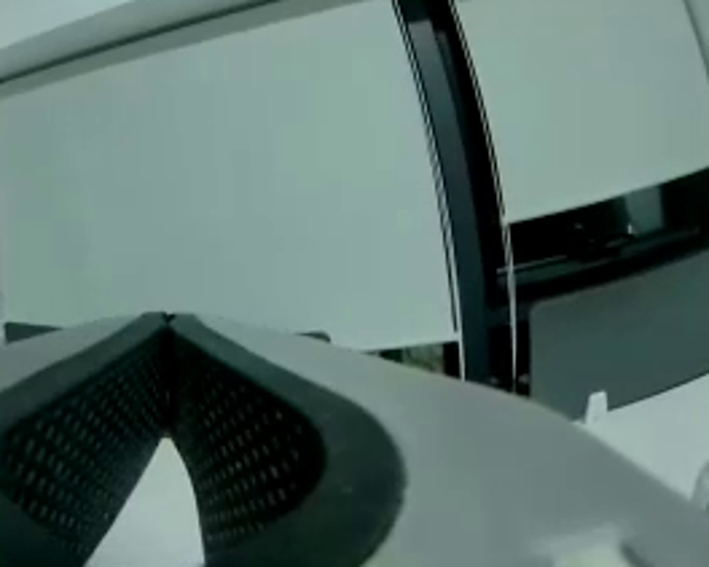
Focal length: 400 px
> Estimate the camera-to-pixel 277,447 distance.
0.086 metres
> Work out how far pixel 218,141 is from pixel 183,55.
0.236 metres
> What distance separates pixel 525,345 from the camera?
0.850 metres
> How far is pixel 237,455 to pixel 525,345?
0.832 metres
